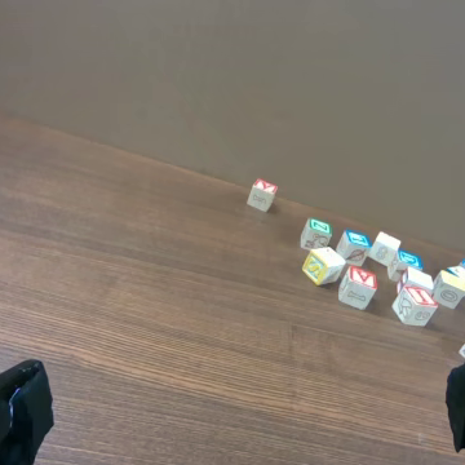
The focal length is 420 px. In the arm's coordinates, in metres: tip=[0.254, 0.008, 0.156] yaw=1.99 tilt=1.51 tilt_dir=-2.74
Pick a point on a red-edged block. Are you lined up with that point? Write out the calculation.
Red-edged block: at (361, 275)
Where the gripper would land, going straight down: below the picture
Gap right in the picture ≈ 0.159 m
Gap up in the picture ≈ 0.299 m
Picture right, in the arm's axes = (cos(yaw), sin(yaw)) = (cos(1.99), sin(1.99)) = (-0.407, 0.913)
Picture up, in the arm's axes = (-sin(yaw), cos(yaw)) = (-0.913, -0.407)
Move = gap right * picture right + gap up * picture up = 0.159 * (-0.407, 0.913) + 0.299 * (-0.913, -0.407) = (-0.338, 0.023) m
Goal = tip + move = (0.254, 0.008) + (-0.338, 0.023) = (-0.084, 0.031) m
Distance to move = sqrt((-0.338)^2 + 0.023^2) = 0.339 m
Lined up (within 0.02 m)? 0.339 >= 0.02, so no
